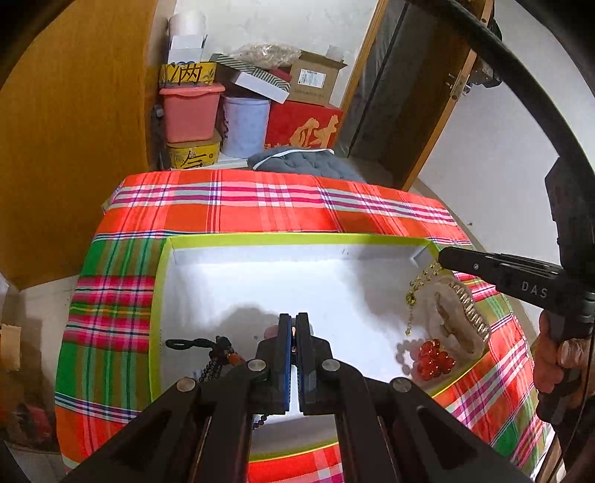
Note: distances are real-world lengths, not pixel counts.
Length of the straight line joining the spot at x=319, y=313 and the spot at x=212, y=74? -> Roughly 0.814 m
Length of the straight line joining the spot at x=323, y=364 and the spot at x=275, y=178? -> Roughly 0.261 m
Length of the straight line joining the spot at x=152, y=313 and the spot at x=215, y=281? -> Roughly 0.065 m
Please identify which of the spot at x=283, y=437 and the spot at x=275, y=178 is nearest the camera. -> The spot at x=283, y=437
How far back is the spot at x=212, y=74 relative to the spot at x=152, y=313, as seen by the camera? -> Roughly 0.429 m
